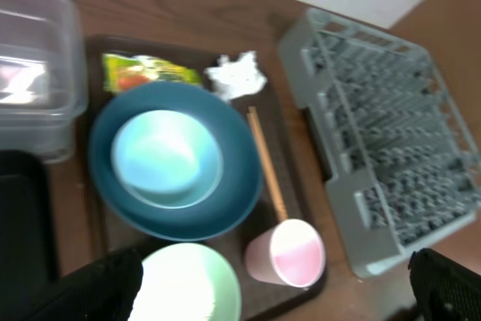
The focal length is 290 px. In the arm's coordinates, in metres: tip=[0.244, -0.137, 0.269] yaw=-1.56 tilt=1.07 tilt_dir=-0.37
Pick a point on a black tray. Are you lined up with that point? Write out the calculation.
Black tray: pixel (22, 267)
Spot straight below the gripper: (122, 297)
Error right in the picture ~ -0.090 m
Error up in the picture ~ 0.022 m
Picture right, in the arm's axes = (cos(yaw), sin(yaw)) = (cos(-1.56), sin(-1.56)) = (0.011, -1.000)
Picture up, in the arm's axes = (-sin(yaw), cos(yaw)) = (1.000, 0.011)
Move = error right * picture right + error up * picture up = -0.090 * (0.011, -1.000) + 0.022 * (1.000, 0.011) = (0.021, 0.090) m
Goal = tip + move = (0.244, -0.137) + (0.021, 0.090) = (0.265, -0.047) m
Length of the move = sqrt(0.021**2 + 0.090**2) = 0.092 m
Lined up (within 0.02 m)? 0.092 >= 0.02, so no
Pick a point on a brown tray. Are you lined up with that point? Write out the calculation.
Brown tray: pixel (268, 299)
Spot straight below the gripper: (122, 297)
Error right in the picture ~ 0.179 m
Error up in the picture ~ 0.005 m
Picture right, in the arm's axes = (cos(yaw), sin(yaw)) = (cos(-1.56), sin(-1.56)) = (0.011, -1.000)
Picture up, in the arm's axes = (-sin(yaw), cos(yaw)) = (1.000, 0.011)
Move = error right * picture right + error up * picture up = 0.179 * (0.011, -1.000) + 0.005 * (1.000, 0.011) = (0.007, -0.179) m
Goal = tip + move = (0.244, -0.137) + (0.007, -0.179) = (0.251, -0.316) m
Length of the move = sqrt(0.007**2 + (-0.179)**2) = 0.179 m
Lined up (within 0.02 m)? 0.179 >= 0.02, so no
